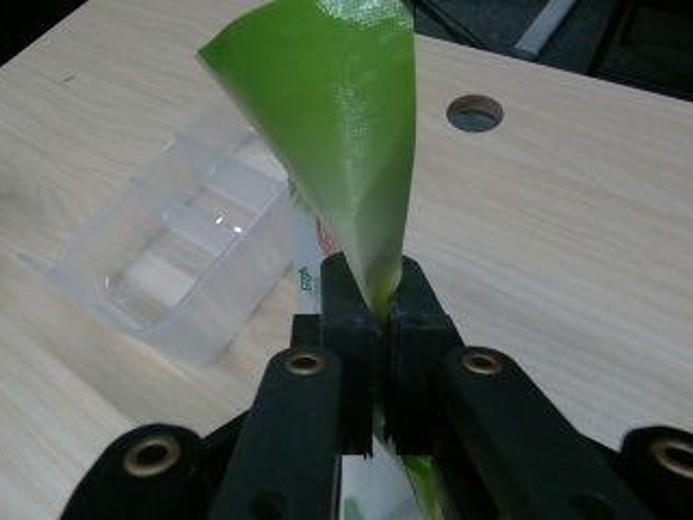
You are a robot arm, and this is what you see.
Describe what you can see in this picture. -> A black gripper is holding a shiny green piece of packaging above a light wooden desk, with a clear divided plastic container to the left and a round hole in the desktop to the right.
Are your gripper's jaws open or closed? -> Closed, pinching something
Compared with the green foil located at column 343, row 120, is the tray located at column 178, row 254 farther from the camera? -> yep
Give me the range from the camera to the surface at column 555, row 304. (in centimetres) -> 32.8
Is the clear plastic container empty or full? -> The clear plastic container looks empty.
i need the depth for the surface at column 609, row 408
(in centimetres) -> 29.2
